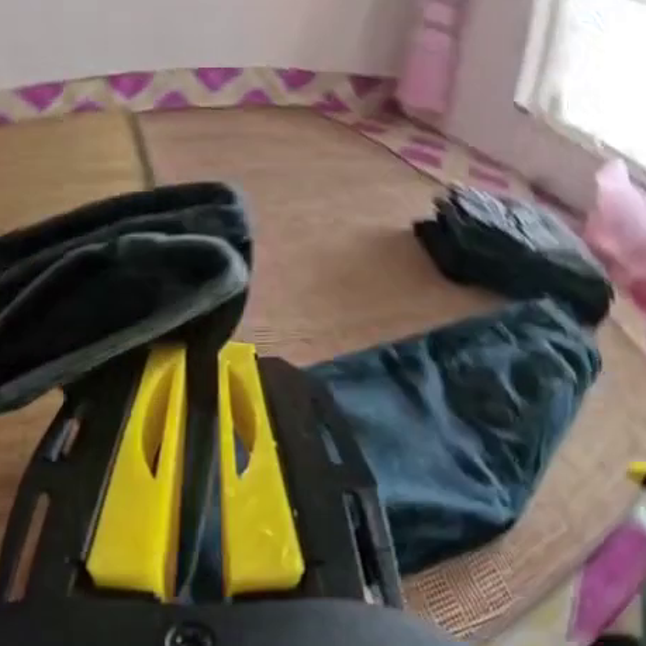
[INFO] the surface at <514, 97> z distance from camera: 186.3 centimetres
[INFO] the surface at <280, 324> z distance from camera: 78.5 centimetres
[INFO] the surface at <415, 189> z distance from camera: 152.7 centimetres
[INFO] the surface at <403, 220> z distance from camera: 128.1 centimetres
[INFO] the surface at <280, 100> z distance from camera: 220.4 centimetres
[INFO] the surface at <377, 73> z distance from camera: 233.8 centimetres
